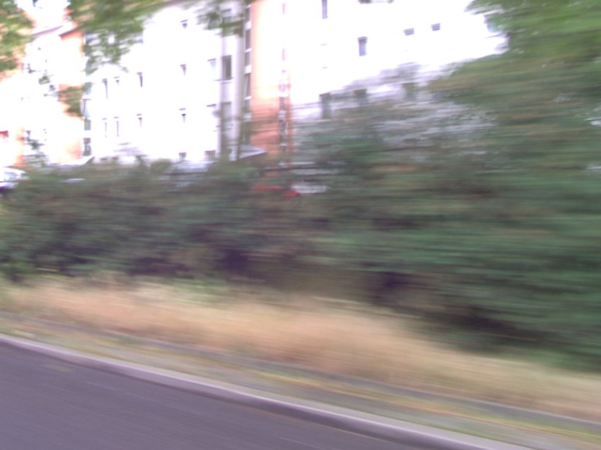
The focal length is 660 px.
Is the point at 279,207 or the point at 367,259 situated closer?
the point at 367,259

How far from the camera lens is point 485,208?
5.00 metres

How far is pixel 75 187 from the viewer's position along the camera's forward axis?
24.3 ft

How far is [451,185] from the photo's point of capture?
613 cm

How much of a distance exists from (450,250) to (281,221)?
1.70m

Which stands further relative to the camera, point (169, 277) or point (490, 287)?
point (169, 277)

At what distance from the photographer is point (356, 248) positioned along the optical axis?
18.3 ft

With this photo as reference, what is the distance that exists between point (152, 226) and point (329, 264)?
73.0 inches

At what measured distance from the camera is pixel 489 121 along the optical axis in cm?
526

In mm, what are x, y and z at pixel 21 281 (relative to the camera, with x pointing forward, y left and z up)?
(8280, 3673, -744)

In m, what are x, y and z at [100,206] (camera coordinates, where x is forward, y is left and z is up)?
(7.16, 2.24, 0.19)

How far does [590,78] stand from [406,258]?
1822mm

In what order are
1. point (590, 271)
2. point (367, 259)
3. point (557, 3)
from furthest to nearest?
1. point (557, 3)
2. point (367, 259)
3. point (590, 271)

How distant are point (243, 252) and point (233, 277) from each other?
0.29 meters

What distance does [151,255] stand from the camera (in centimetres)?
674

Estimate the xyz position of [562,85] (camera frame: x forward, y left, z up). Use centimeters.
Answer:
(522, -185, 99)

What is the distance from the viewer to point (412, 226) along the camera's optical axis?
5.92 metres

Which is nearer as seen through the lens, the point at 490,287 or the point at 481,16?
the point at 490,287

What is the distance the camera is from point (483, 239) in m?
5.19

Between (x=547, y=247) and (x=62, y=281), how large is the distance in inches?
224

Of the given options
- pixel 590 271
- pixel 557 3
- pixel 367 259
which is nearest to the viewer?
pixel 590 271

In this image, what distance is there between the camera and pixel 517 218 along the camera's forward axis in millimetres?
5142

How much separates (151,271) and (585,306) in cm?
436
